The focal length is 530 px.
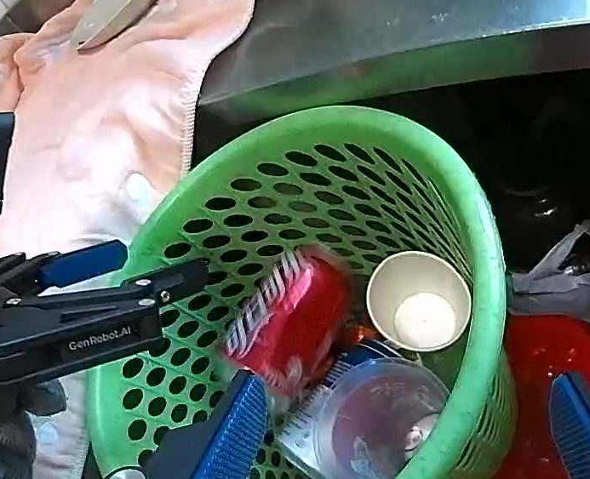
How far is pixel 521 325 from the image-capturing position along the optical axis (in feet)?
1.443

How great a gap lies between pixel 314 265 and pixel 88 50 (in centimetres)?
44.1

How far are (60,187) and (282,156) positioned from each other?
198mm

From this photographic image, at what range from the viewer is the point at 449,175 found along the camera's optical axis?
244 mm

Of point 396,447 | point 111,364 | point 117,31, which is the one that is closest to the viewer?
point 396,447

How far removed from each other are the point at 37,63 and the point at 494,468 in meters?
0.832

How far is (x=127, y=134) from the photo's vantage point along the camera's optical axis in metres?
0.391

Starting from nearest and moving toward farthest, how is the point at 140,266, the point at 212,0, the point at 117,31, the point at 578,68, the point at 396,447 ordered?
1. the point at 578,68
2. the point at 396,447
3. the point at 140,266
4. the point at 212,0
5. the point at 117,31

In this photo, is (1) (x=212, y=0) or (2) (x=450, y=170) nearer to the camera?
(2) (x=450, y=170)

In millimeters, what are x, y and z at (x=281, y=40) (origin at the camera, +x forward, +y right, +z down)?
(347, -13, -137)

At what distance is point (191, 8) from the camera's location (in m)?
0.444

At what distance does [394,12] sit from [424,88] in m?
0.053

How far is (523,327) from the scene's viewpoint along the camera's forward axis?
0.437 m

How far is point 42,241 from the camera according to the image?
38.3cm

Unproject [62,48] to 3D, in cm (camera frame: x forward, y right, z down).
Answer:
(71.1, -36.7, -28.4)

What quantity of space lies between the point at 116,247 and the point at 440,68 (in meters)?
0.218

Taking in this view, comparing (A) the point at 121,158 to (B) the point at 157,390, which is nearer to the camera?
(B) the point at 157,390

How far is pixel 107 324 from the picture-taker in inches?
7.74

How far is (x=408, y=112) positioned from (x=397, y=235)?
9.8 centimetres

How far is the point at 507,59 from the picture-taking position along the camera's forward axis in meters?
0.246

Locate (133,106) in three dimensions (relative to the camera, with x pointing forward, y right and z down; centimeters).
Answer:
(39.9, -13.3, -10.4)

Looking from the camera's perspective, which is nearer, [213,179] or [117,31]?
[213,179]

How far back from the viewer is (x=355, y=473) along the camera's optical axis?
0.988 ft
